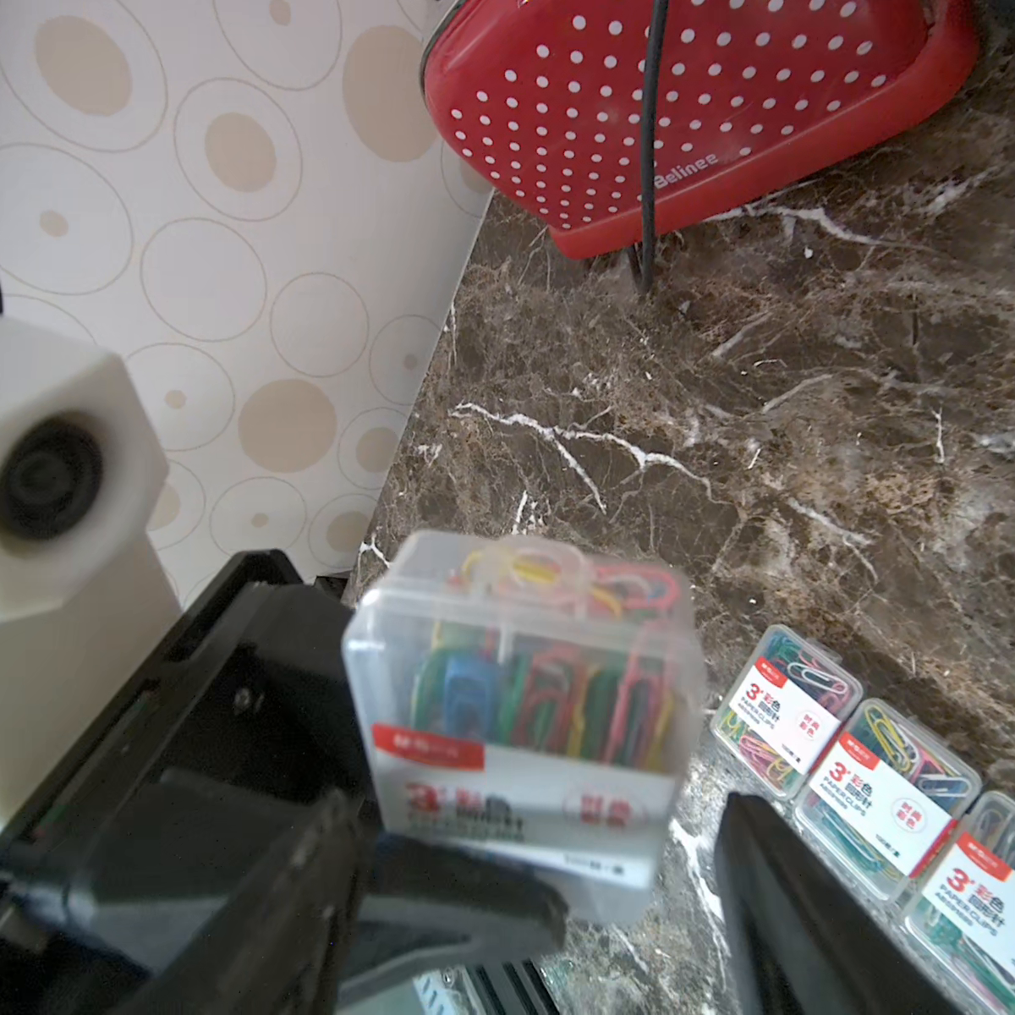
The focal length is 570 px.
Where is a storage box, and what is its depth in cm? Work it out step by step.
Pixel: (519, 650)
Edge pixels: (346, 663), (687, 761)
Size in the image = sqrt((687 - 346)^2 + (761 - 663)^2) = 355 px
Physical size: about 5.2 cm
Depth = focal length * physical size / size in the image = 570 * 5.2 / 355 = 8.3 cm
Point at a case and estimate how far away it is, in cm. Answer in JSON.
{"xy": [891, 791], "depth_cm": 25.3}
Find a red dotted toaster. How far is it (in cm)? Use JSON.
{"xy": [790, 82], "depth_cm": 28.5}
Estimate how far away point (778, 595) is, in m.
0.325
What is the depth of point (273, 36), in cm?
48.4
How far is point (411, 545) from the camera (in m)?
0.092
